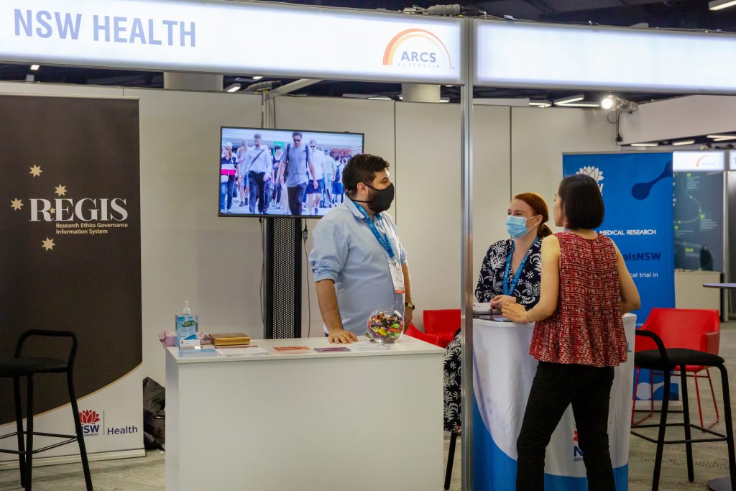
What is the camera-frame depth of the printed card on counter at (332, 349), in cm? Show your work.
Edges: (313, 350), (349, 349)
Physical span across the view ≈ 14.3 cm
Span in pixels = √((349 − 313)² + (350 − 349)²) = 36 px
Focal length ≈ 750 px
Distance from the camera = focal length × physical span / span in pixels = 750 × 14.3 / 36 = 297.9 cm
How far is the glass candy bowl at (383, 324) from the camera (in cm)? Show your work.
Edges: (367, 326), (404, 326)
Physical span across the view ≈ 15.3 cm
Span in pixels = 404 − 367 = 37 px
Distance from the camera = focal length × physical span / span in pixels = 750 × 15.3 / 37 = 310.1 cm
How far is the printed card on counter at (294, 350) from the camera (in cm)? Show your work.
Edges: (274, 350), (310, 350)
Physical span across the view ≈ 14.6 cm
Span in pixels = 310 − 274 = 36 px
Distance from the camera = focal length × physical span / span in pixels = 750 × 14.6 / 36 = 304.2 cm
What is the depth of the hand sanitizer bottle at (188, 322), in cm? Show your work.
Edges: (185, 301), (188, 347)
Physical span across the view ≈ 18.2 cm
Span in pixels = √((188 − 185)² + (347 − 301)²) = 46 px
Distance from the camera = focal length × physical span / span in pixels = 750 × 18.2 / 46 = 296.7 cm
